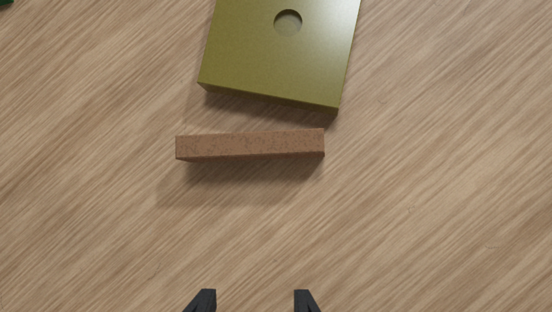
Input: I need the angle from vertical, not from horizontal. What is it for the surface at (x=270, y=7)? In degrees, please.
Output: 90
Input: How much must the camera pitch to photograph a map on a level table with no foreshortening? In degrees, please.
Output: 9
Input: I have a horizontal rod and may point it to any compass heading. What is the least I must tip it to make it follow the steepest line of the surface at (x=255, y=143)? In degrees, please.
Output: 0
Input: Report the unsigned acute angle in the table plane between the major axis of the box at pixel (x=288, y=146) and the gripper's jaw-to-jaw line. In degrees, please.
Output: 2
